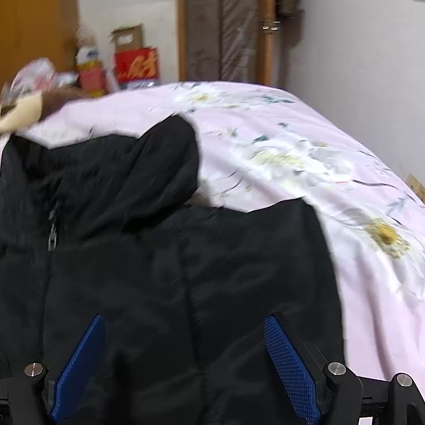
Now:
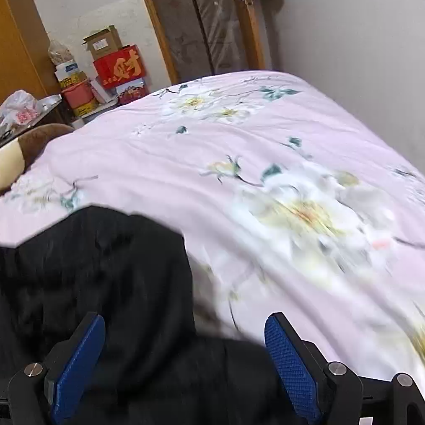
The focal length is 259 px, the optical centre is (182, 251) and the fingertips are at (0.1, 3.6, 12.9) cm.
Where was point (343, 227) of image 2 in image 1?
[312, 170]
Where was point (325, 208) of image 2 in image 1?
[299, 159]
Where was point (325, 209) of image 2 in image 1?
[299, 160]
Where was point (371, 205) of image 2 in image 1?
[335, 158]
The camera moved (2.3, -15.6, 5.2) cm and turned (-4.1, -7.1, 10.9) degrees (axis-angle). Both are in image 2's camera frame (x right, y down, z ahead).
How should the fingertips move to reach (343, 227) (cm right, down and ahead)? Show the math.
Match in image 1: (312, 170)
Lens distortion: too large to triangulate
Depth ≈ 24.1 cm
Right of the camera ≈ 17.5 cm
Down from the camera ≈ -2.5 cm
From the fingertips = (right, down, depth) − fingertips = (17.5, -2.5, 24.1) − (0.1, 3.6, 12.9) = (17.4, -6.1, 11.2) cm
Would the fingertips close on that exact spot? no
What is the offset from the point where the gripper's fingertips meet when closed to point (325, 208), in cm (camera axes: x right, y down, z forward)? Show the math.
Match in image 1: (299, 159)
Lens distortion: too large to triangulate
Depth ≈ 26.7 cm
Right of the camera ≈ 16.7 cm
Down from the camera ≈ -5.1 cm
From the fingertips = (right, down, depth) − fingertips = (16.7, -5.1, 26.7) − (0.1, 3.6, 12.9) = (16.6, -8.7, 13.8) cm
Would the fingertips close on that exact spot? no
